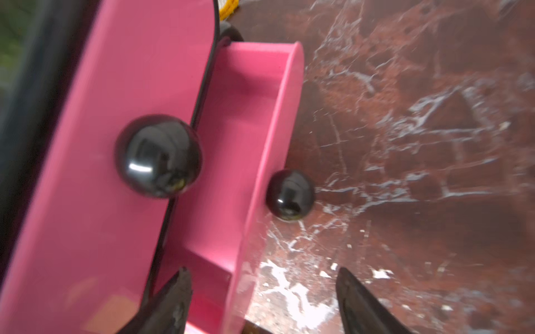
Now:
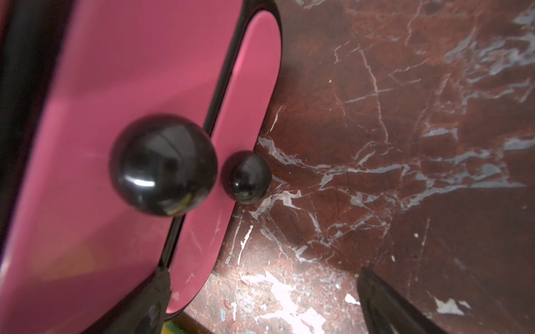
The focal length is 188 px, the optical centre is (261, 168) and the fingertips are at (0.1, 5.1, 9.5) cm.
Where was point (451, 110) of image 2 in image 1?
[380, 156]
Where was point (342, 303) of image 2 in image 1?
[319, 277]
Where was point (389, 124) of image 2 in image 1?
[346, 162]
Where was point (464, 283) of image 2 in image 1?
[388, 259]
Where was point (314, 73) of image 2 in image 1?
[300, 126]
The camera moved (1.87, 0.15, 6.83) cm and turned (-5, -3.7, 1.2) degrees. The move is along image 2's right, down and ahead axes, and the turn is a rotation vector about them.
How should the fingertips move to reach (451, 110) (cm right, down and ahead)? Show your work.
Match in image 1: (380, 156)
Lens distortion: small
Corrected for the turn = (380, 156) rotated by (5, 3.7, -1.2) degrees = (399, 136)
Parallax in x = 399 - 451 = -52 px
Pixels from centre = 399 - 261 = 138 px
Depth = (focal length · move right - pixels from centre · move ahead) / parallax = (188 · 1.87 - 138 · 6.83) / (-52) = (351.56 - 942.54) / (-52) = -590.98 / (-52) = 11.4 cm
Right of the camera ≈ 11.6 cm
Down from the camera ≈ -3.3 cm
Offset = (right, down, depth) - fingertips = (11.6, -3.3, 11.4) - (0.1, 5.1, 9.5) = (11.5, -8.4, 1.9) cm
Between the fingers? no
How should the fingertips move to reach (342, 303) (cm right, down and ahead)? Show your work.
Match in image 1: (319, 277)
Lens distortion: small
Corrected for the turn = (319, 277) rotated by (5, 3.7, -1.2) degrees = (332, 257)
Parallax in y = 257 - 303 = -46 px
Pixels from centre = 257 - 168 = 89 px
Depth = (focal length · move down - pixels from centre · move ahead) / parallax = (188 · 0.15 - 89 · 6.83) / (-46) = (28.2 - 607.87) / (-46) = -579.67 / (-46) = 12.6 cm
Right of the camera ≈ 5.4 cm
Down from the camera ≈ 8.5 cm
Offset = (right, down, depth) - fingertips = (5.4, 8.5, 12.6) - (0.1, 5.1, 9.5) = (5.3, 3.4, 3.1) cm
Between the fingers? no
